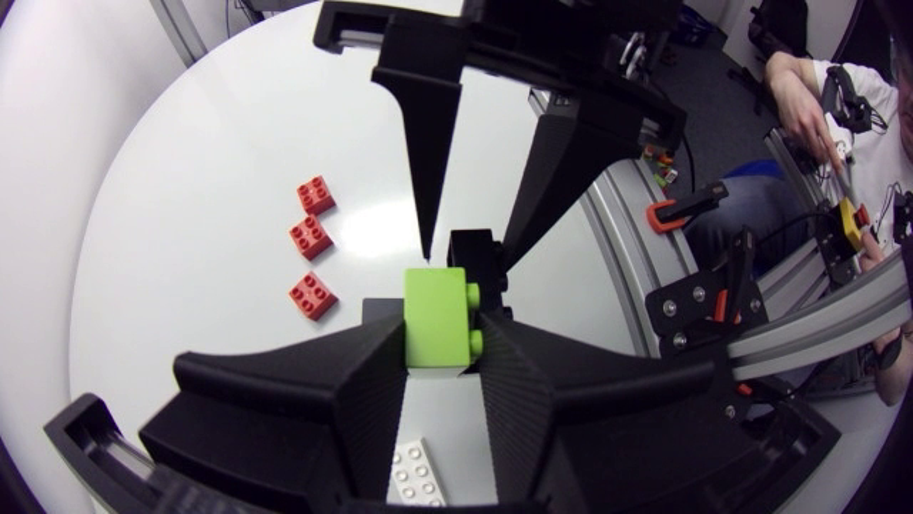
**Could you tell me whether the small lime-green plastic brick @ (442, 341) would fit into a gap 0.4 inches wide? Return a boolean.**
False

**Camera-to-small lime-green plastic brick @ (442, 341) range, in inches? Number only.**
4

